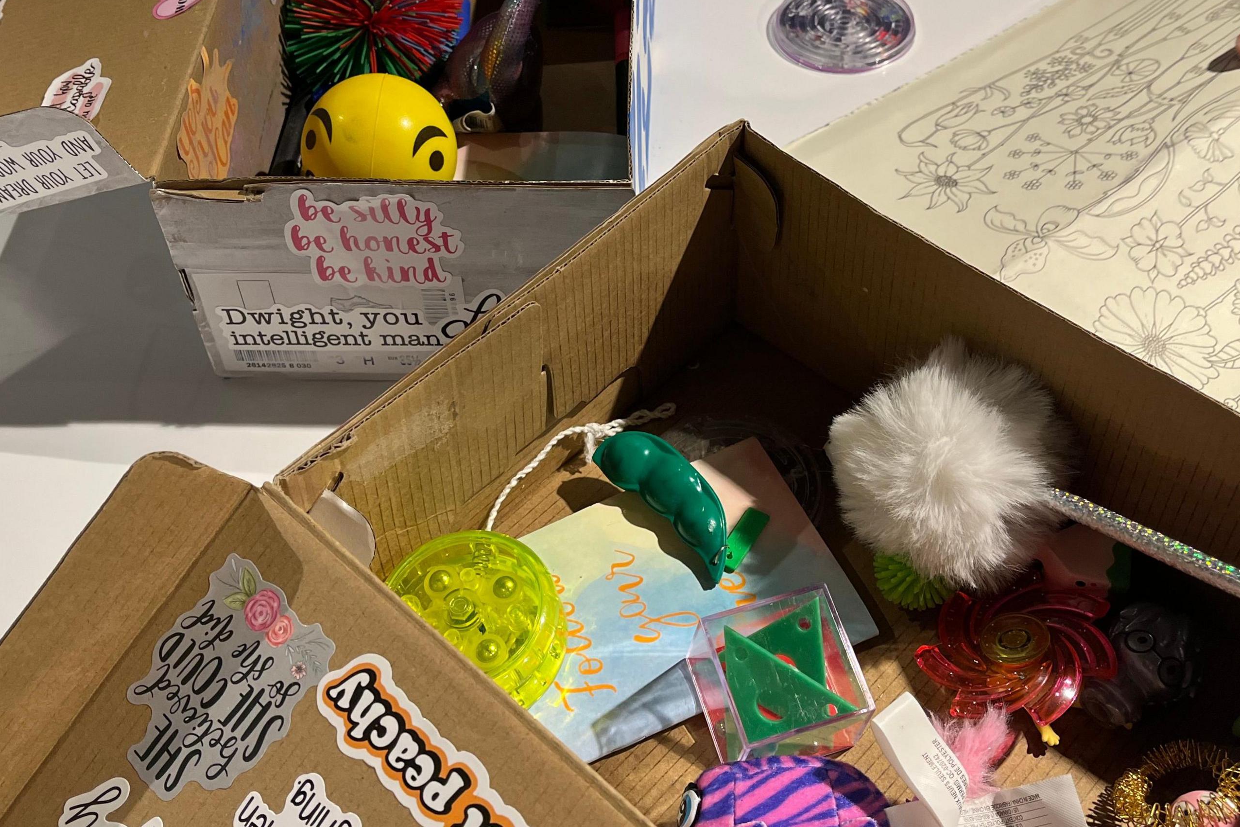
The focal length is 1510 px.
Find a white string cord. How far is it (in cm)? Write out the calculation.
Pixel: (589, 446)
Edge pixels: (482, 525), (673, 403)
Apparent size = sqrt((673 - 482)^2 + (525 - 403)^2) = 227 px
Actual size ≈ 8.4 cm
Distance = focal length * actual size / apparent size = 1510 * 8.4 / 227 = 55.9 cm
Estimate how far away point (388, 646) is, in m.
0.40
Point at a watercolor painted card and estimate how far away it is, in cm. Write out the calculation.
Pixel: (667, 600)
Edge pixels: (533, 708), (794, 499)
Apparent size = sqrt((794 - 533)^2 + (708 - 499)^2) = 334 px
Actual size ≈ 11.7 cm
Distance = focal length * actual size / apparent size = 1510 * 11.7 / 334 = 52.9 cm
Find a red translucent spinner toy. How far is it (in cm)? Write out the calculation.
Pixel: (1020, 652)
Edge pixels: (915, 661), (1108, 642)
Apparent size = sqrt((1108 - 915)^2 + (661 - 642)^2) = 194 px
Actual size ≈ 6.4 cm
Distance = focal length * actual size / apparent size = 1510 * 6.4 / 194 = 49.8 cm
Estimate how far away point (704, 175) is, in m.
0.53
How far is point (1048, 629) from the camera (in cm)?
49.9
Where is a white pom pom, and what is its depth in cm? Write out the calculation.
Pixel: (953, 467)
Edge pixels: (874, 390), (1035, 553)
Apparent size = sqrt((1035 - 874)^2 + (553 - 390)^2) = 229 px
Actual size ≈ 7.4 cm
Distance = focal length * actual size / apparent size = 1510 * 7.4 / 229 = 48.8 cm
